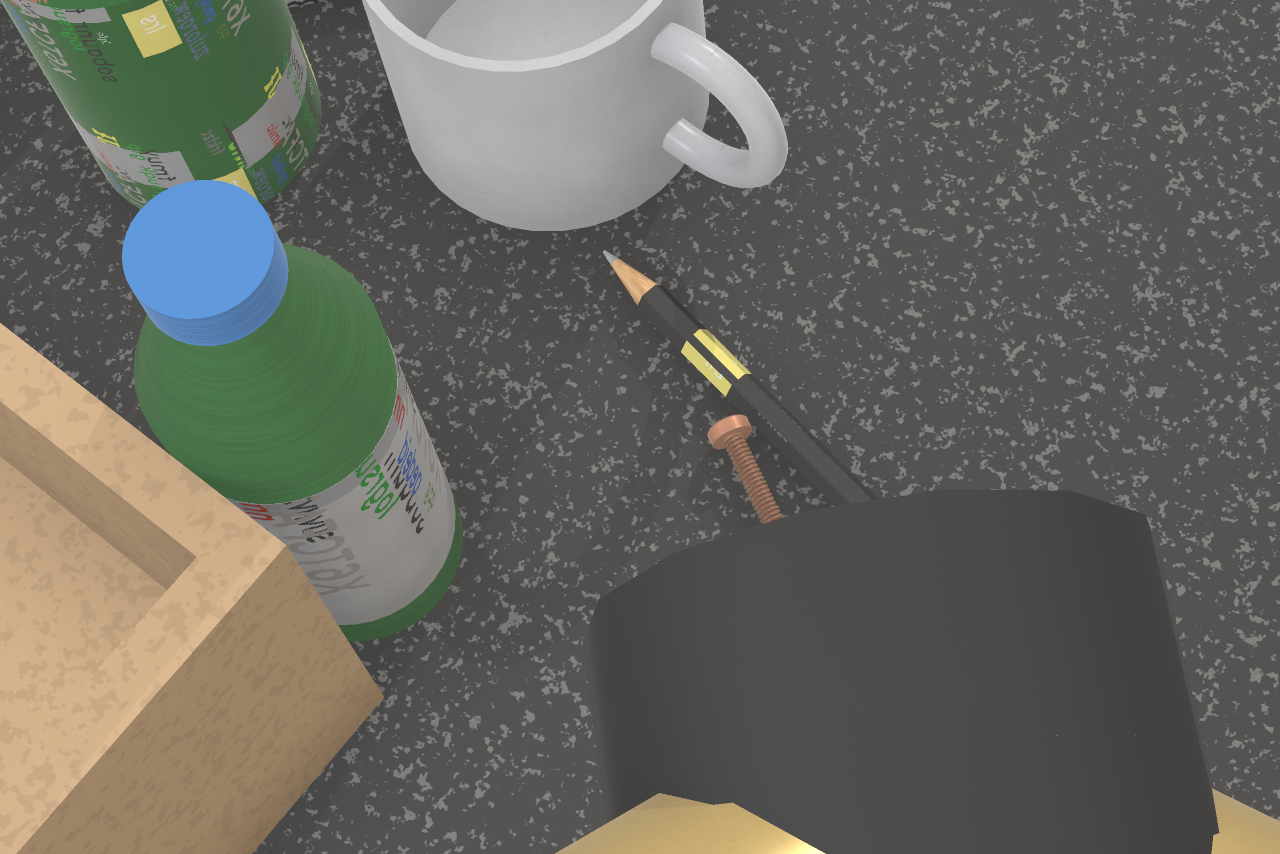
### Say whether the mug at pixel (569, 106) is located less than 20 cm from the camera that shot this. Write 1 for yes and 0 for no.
0

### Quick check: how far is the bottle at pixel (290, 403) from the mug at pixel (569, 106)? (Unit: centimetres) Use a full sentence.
The Euclidean distance from the bottle at pixel (290, 403) to the mug at pixel (569, 106) measures 13.9 cm.

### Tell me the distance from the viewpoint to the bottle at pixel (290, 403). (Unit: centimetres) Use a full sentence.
Relative to the camera, the bottle at pixel (290, 403) sits at a depth of 48.6 cm.

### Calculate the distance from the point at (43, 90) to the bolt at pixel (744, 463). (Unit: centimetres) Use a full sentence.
The 3D distance between the point at (43, 90) and the bolt at pixel (744, 463) comes to 23.5 cm.

